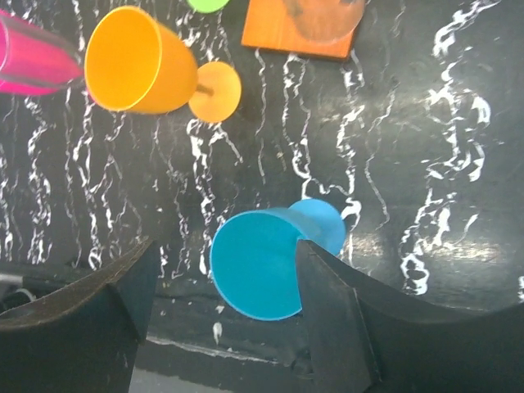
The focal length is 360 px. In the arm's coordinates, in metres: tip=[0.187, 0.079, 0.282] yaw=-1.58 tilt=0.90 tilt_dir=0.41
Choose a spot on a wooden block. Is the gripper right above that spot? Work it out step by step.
Wooden block: pixel (270, 33)
Where the gripper would land: (339, 200)
Error right in the image ≈ -0.071 m
Error up in the image ≈ 0.183 m
Image right, in the arm's axes = (cos(yaw), sin(yaw)) = (cos(-1.58), sin(-1.58)) = (-0.009, -1.000)
Image up, in the arm's axes = (-sin(yaw), cos(yaw)) = (1.000, -0.009)
Move = error right · image right + error up · image up = -0.071 · (-0.009, -1.000) + 0.183 · (1.000, -0.009) = (0.184, 0.069) m
Target = tip + move = (0.187, 0.079) + (0.184, 0.069) = (0.371, 0.148) m
Length of the move = √(0.184² + 0.069²) = 0.197 m
Lined up (within 0.02 m)? 0.197 ≥ 0.02, so no
